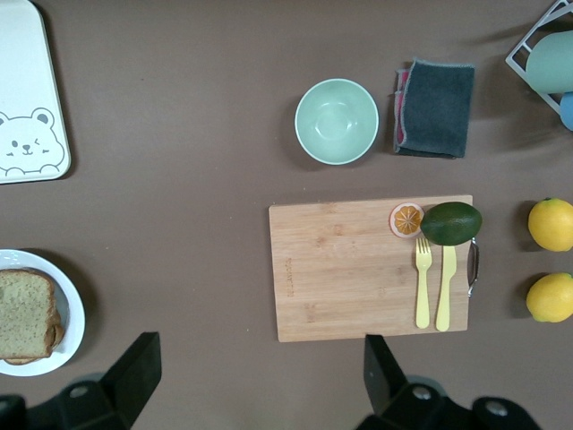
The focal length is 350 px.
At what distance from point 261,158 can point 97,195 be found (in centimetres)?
27.9

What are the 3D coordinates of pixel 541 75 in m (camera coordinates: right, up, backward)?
(0.344, 0.192, -0.468)

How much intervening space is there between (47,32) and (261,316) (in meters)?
0.564

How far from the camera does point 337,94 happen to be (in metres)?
0.510

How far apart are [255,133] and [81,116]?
0.279 meters

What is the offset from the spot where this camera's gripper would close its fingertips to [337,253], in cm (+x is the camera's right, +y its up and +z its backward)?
(9.0, -0.2, -40.7)

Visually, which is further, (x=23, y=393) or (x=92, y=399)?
(x=23, y=393)

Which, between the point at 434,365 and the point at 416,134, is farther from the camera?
the point at 434,365

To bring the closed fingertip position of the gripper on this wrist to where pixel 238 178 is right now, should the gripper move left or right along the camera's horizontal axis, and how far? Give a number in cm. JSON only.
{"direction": "left", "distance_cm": 7.1}

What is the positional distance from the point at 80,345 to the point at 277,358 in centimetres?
35.4

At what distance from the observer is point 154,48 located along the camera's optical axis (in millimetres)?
529

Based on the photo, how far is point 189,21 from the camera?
1.716 feet

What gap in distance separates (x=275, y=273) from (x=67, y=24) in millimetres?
502

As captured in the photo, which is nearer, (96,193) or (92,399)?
(92,399)

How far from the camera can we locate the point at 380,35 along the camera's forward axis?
526 mm

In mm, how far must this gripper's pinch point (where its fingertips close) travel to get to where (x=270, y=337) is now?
473

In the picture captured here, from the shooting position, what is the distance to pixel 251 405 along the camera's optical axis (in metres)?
0.633

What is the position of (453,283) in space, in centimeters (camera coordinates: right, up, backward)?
(27.8, -11.3, -58.1)

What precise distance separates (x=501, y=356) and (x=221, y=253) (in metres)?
0.533

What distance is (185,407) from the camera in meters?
0.634

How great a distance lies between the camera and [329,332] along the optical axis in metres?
0.597

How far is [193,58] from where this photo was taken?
53.2cm

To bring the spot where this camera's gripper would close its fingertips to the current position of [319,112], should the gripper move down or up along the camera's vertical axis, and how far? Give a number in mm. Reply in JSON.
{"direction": "up", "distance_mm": 218}

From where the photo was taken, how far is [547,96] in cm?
53.2

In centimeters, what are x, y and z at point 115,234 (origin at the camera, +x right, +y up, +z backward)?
(-29.2, -3.0, -57.9)

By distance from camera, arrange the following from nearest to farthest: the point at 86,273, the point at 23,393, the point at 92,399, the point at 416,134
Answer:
the point at 92,399
the point at 416,134
the point at 86,273
the point at 23,393

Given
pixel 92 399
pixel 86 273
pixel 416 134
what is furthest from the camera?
pixel 86 273
